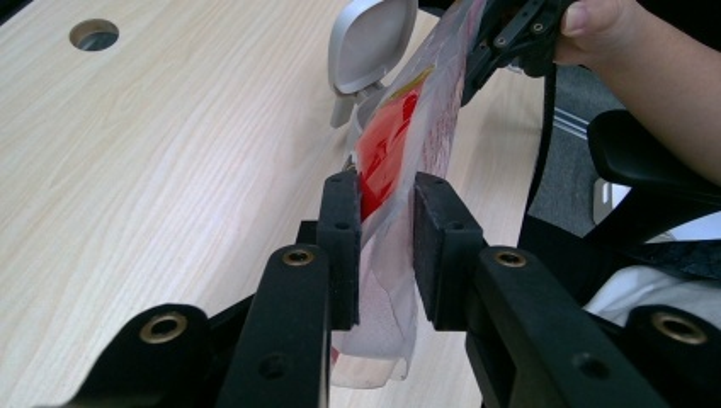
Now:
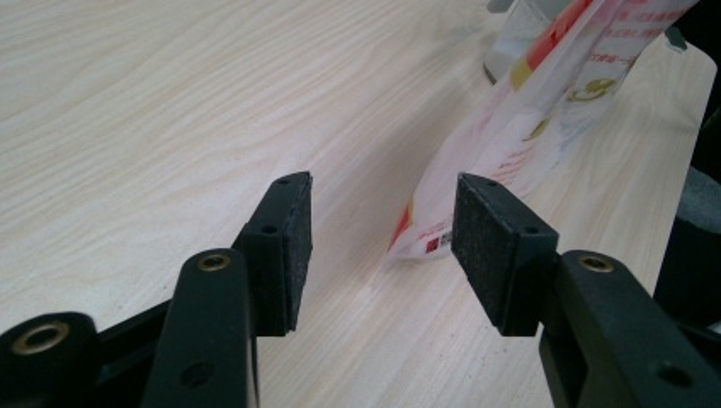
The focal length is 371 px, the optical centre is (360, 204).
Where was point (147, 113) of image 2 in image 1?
[72, 368]
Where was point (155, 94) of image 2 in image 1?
[72, 346]
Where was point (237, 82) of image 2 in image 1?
[135, 301]
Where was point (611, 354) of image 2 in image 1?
on the gripper
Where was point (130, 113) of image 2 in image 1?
[58, 375]
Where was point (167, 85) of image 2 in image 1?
[79, 332]
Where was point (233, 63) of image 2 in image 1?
[127, 282]
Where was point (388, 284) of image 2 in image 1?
out of view
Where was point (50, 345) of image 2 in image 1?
on the gripper
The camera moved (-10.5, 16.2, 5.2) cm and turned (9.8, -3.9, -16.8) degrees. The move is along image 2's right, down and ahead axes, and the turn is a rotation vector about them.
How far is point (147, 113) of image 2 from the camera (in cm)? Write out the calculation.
Same point in image 1: (72, 368)
Lens distortion: small
Corrected for the turn = (72, 368) rotated by (-9.8, 3.9, 16.8) degrees = (48, 346)
Parallax in y = 346 - 113 = 233 px
Pixels from centre = 346 - 204 = 142 px
Depth = (focal length · move down - pixels from centre · move ahead) / parallax = (371 · 16.2 - 142 · 5.2) / 233 = (6010.2 - 738.4) / 233 = 5271.8 / 233 = 22.6 cm
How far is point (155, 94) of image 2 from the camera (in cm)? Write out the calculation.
Same point in image 1: (72, 346)
Lens distortion: small
Corrected for the turn = (72, 346) rotated by (-9.8, 3.9, 16.8) degrees = (57, 323)
Parallax in y = 323 - 94 = 229 px
Pixels from centre = 323 - 204 = 119 px
Depth = (focal length · move down - pixels from centre · move ahead) / parallax = (371 · 16.2 - 119 · 5.2) / 229 = (6010.2 - 618.8) / 229 = 5391.4 / 229 = 23.5 cm
